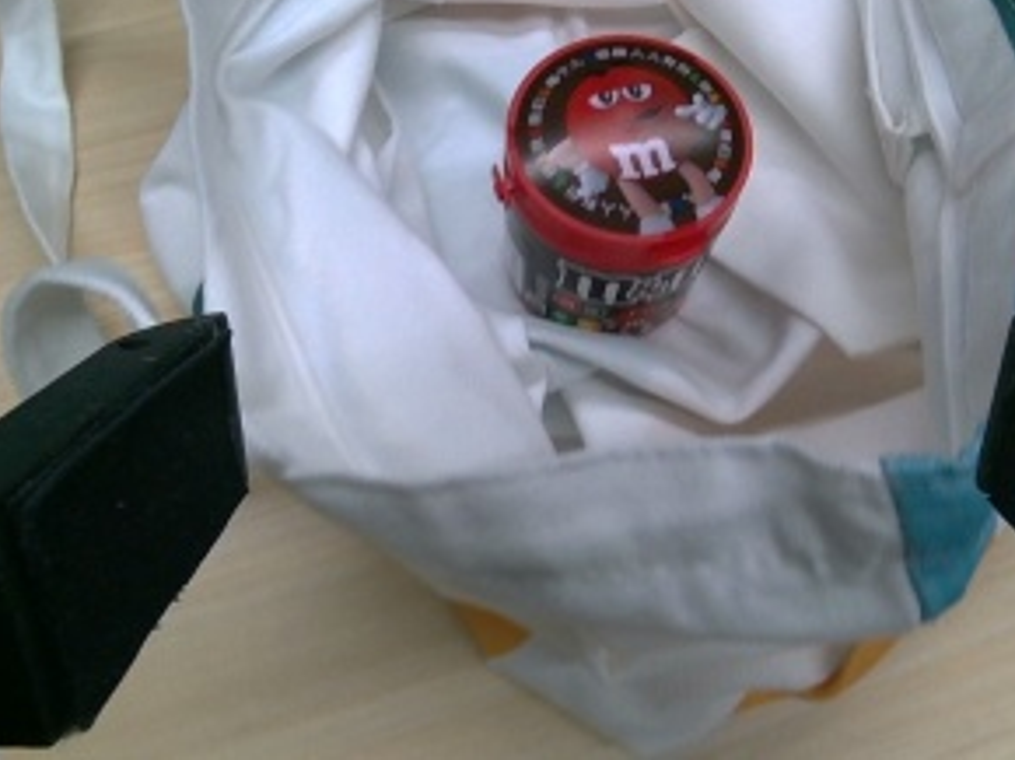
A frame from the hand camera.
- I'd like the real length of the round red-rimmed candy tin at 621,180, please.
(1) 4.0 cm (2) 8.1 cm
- (2)
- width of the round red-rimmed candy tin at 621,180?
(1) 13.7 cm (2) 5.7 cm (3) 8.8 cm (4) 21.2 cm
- (2)
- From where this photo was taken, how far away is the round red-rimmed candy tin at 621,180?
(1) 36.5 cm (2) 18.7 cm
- (2)
